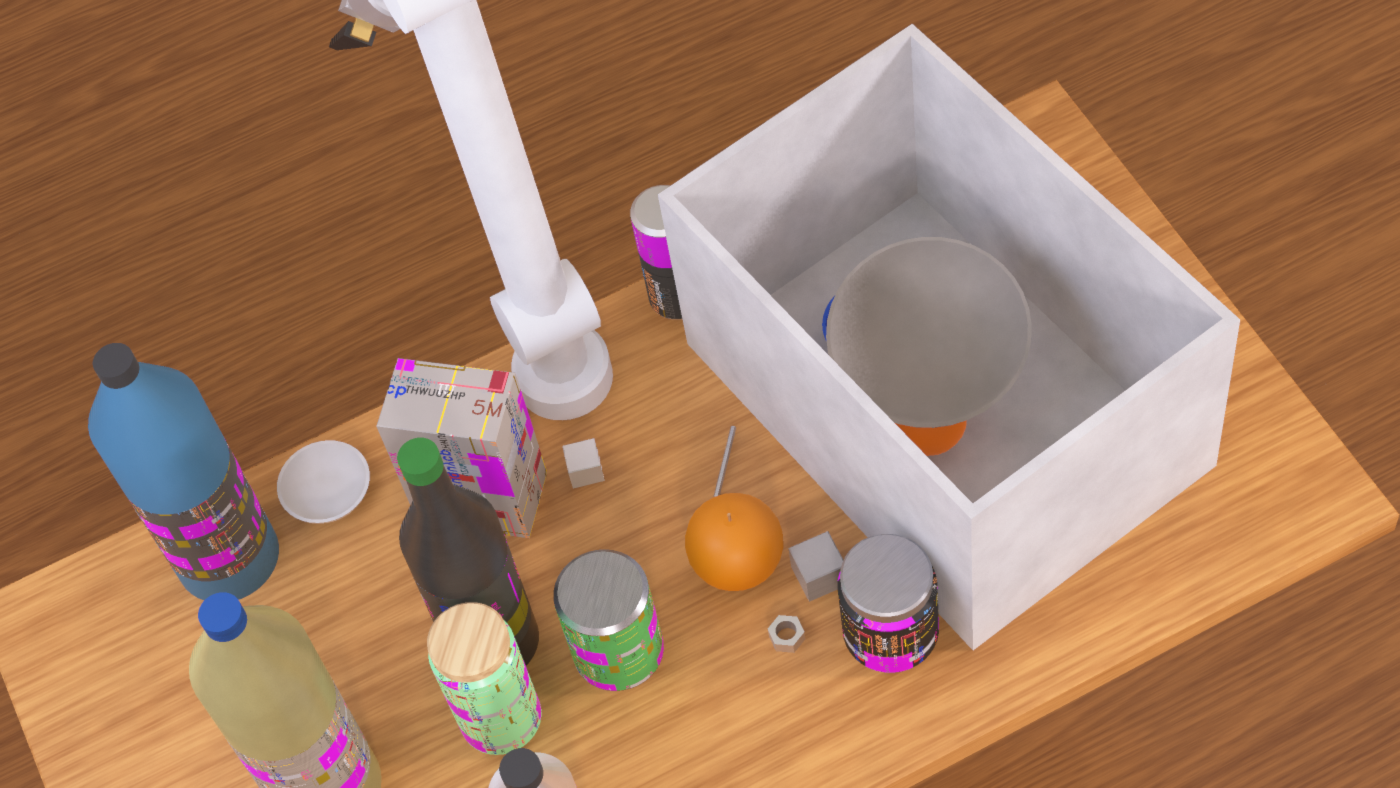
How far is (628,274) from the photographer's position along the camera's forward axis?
9.961 ft

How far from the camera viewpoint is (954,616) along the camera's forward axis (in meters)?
1.89

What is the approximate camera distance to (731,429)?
6.629 feet

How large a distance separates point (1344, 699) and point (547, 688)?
3.636 ft

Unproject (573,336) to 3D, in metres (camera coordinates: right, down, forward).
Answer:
(-0.104, -0.047, 1.966)

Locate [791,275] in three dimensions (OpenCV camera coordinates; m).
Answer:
(0.080, -0.103, 2.089)

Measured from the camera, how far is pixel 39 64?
332.3 cm

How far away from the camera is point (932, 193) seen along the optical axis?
6.894 ft

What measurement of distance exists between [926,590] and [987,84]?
1.45 m

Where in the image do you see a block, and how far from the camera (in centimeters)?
(816, 565), 191.1 centimeters

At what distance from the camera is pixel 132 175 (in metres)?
3.20

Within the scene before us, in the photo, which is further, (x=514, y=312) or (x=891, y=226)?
(x=891, y=226)

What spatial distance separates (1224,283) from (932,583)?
123.9cm

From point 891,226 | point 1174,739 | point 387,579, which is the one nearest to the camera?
point 387,579

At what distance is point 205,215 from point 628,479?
132.5 cm

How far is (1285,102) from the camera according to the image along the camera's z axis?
3070 mm

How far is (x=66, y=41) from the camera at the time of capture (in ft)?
10.96

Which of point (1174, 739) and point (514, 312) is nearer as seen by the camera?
point (514, 312)

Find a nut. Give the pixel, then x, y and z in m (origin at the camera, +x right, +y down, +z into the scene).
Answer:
[784, 624], at (0.068, 0.185, 1.918)
